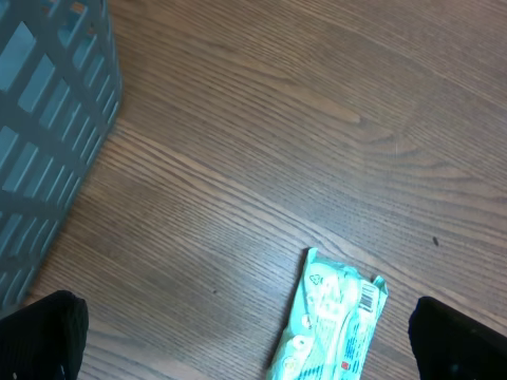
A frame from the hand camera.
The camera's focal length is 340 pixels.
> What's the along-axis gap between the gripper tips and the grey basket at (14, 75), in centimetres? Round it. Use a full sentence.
The fingertips would draw level with the grey basket at (14, 75) after a forward move of 7 cm.
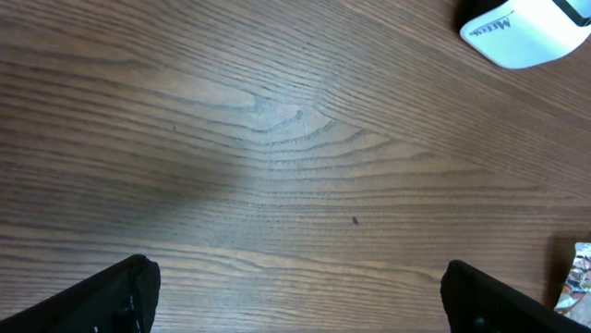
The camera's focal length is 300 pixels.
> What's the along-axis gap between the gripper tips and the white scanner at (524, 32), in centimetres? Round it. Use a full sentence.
The fingertips would draw level with the white scanner at (524, 32) after a forward move of 20 cm.
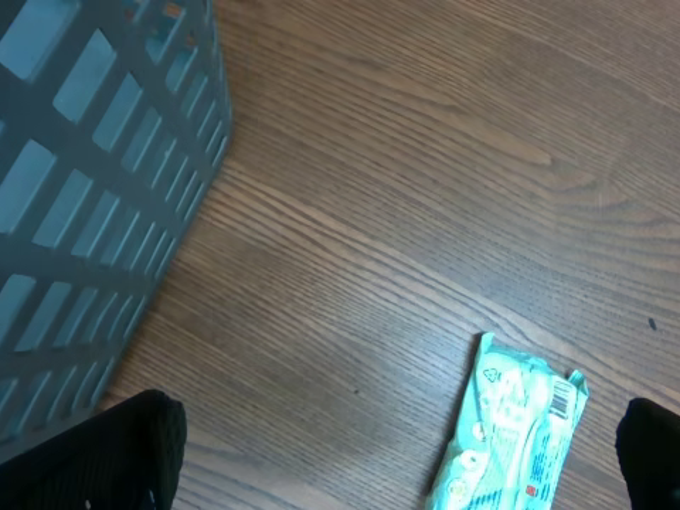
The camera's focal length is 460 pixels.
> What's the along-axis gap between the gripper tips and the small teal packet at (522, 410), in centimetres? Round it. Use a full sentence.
The fingertips would draw level with the small teal packet at (522, 410) after a forward move of 15 cm.
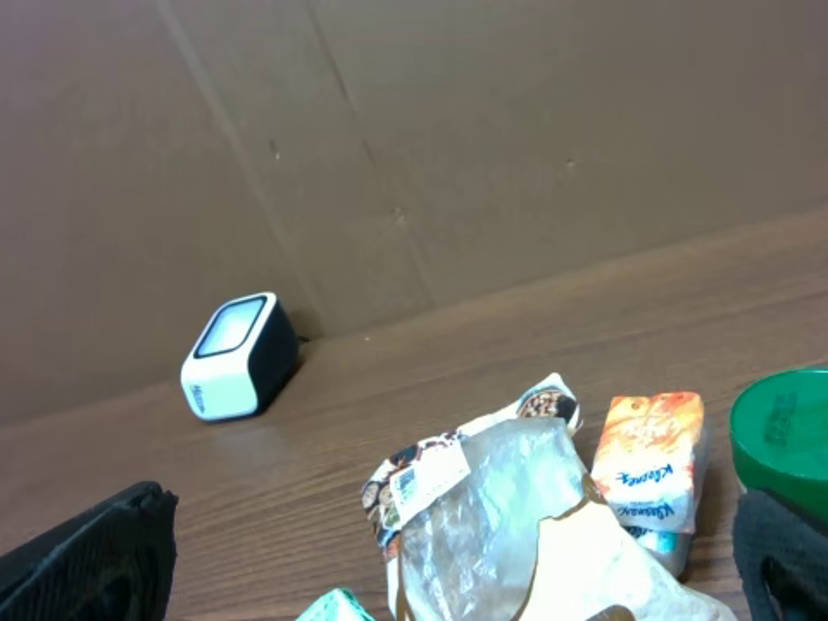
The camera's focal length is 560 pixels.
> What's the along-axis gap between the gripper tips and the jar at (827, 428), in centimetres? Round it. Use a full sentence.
The fingertips would draw level with the jar at (827, 428) after a forward move of 10 cm.
